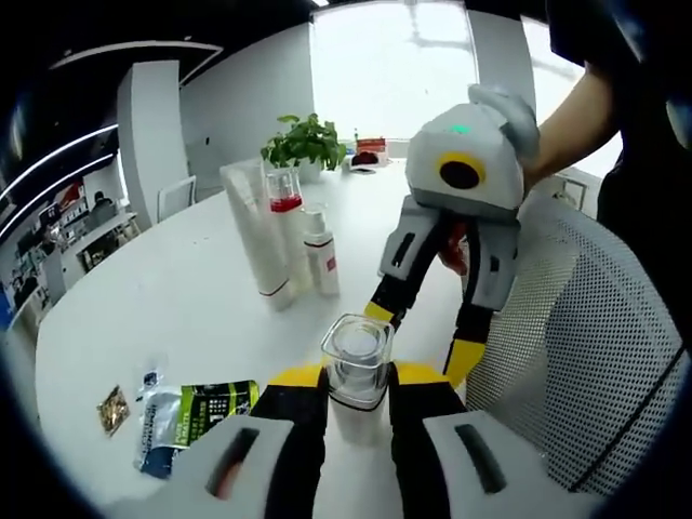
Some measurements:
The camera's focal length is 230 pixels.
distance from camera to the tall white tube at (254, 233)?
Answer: 227 millimeters
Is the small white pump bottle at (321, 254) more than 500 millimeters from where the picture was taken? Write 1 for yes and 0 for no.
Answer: 0
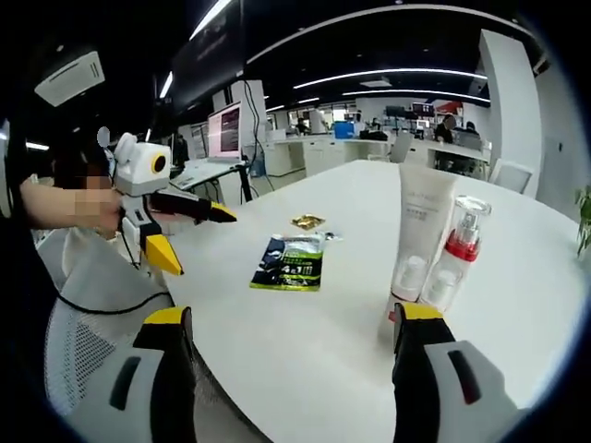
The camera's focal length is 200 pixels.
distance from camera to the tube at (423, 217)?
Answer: 162 millimeters
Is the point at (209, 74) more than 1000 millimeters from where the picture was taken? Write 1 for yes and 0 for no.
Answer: 0
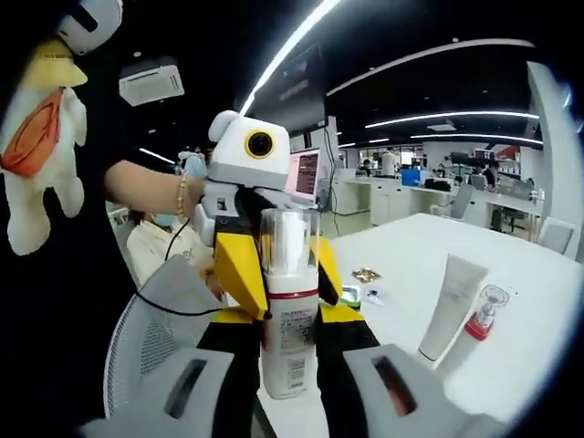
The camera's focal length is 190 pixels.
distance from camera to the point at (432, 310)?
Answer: 292 millimeters
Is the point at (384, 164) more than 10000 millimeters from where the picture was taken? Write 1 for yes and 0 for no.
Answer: 0
